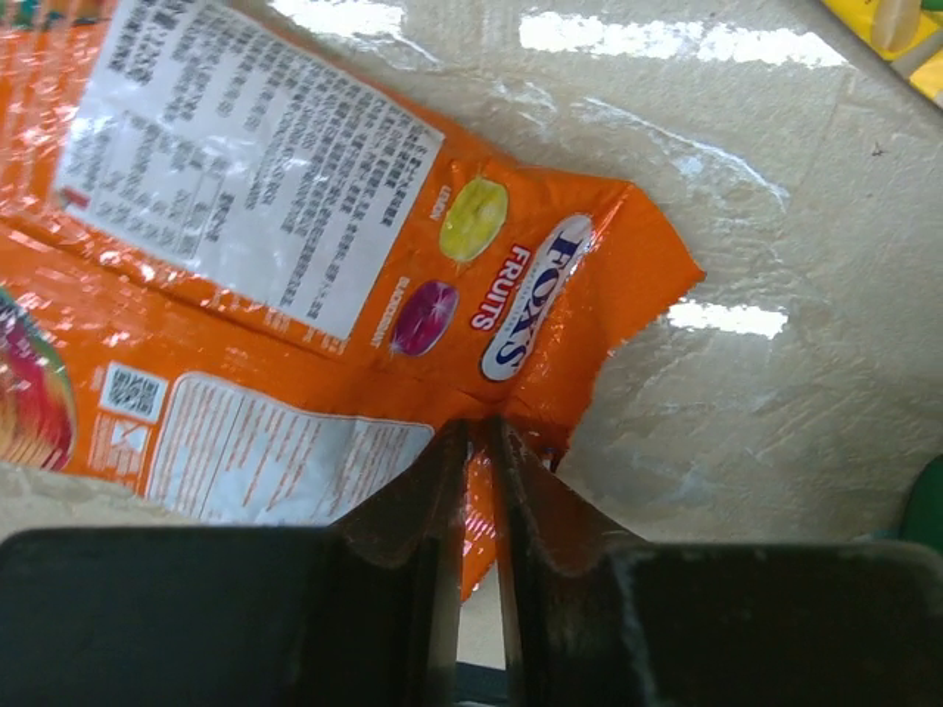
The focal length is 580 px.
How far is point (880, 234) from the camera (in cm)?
12.7
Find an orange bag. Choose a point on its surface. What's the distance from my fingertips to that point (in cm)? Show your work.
Where the fingertips would meet: pixel (477, 432), depth: about 14.9 cm
Orange bag: pixel (305, 249), depth: about 11.1 cm
Ahead = object depth - fingertip depth = 11.1 - 14.9 = -3.8 cm
Right of the fingertips: about -3.3 cm
Down from the fingertips: about -4.0 cm
Total distance = sqrt(ahead^2 + right^2 + down^2) = sqrt((-3.8)^2 + (-3.3)^2 + (-4.0)^2) = 6.4 cm
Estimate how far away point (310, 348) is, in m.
0.119
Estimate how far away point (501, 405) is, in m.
0.136
